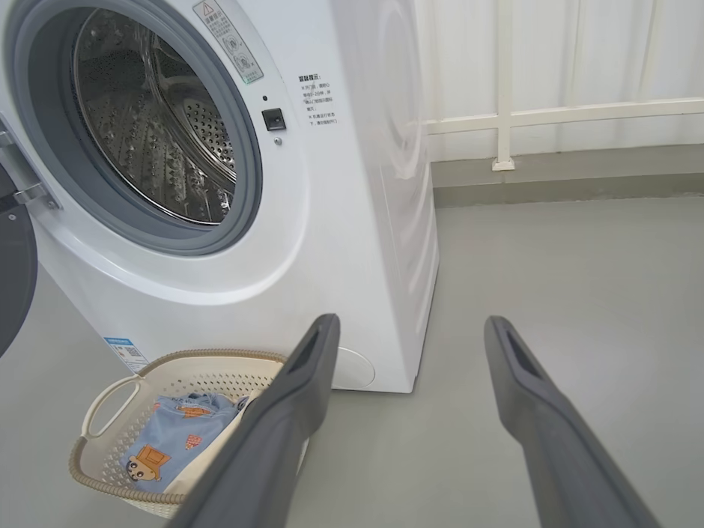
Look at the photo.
Relative to the camera, the white rail at (634, 111) sits at a depth of 1026 millimeters.
In camera coordinates, the spot at (128, 138) has a depth of 768 millimeters.
Out of the spot at (578, 455) and the spot at (595, 51), the one further from the camera is the spot at (595, 51).
Subtracting the depth of the spot at (335, 52) from that of the spot at (657, 82) gives 630 millimeters.
The direct distance between the spot at (634, 144) and the spot at (657, 82) works out to 260 millimeters.
Relative to the camera, the spot at (503, 216) sits at a depth of 1092 millimeters.
The spot at (634, 144) sits 1194 millimeters from the camera.
